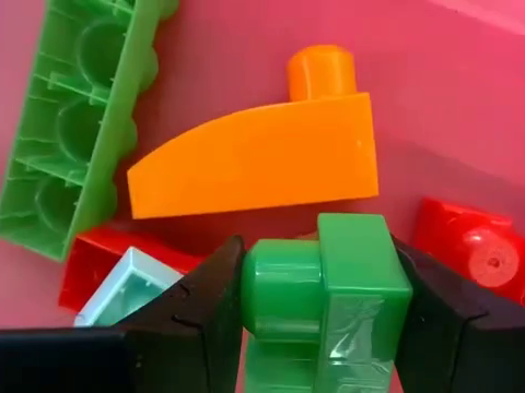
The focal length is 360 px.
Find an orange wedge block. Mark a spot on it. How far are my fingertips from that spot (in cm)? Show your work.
Where the fingertips would meet: at (317, 255), depth ≈ 10.9 cm
Orange wedge block: at (257, 164), depth ≈ 13.2 cm
Ahead = object depth − fingertip depth = 13.2 − 10.9 = 2.3 cm
Right of the fingertips ≈ -2.0 cm
Down from the fingertips ≈ -3.0 cm
Total distance = √(ahead² + right² + down²) = √(2.3² + (-2.0)² + (-3.0)²) = 4.3 cm
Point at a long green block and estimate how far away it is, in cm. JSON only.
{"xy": [72, 120], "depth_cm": 14.4}
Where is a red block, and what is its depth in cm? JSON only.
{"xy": [487, 262], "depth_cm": 12.9}
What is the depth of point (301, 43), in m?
0.159
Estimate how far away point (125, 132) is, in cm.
14.8
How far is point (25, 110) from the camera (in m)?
0.129
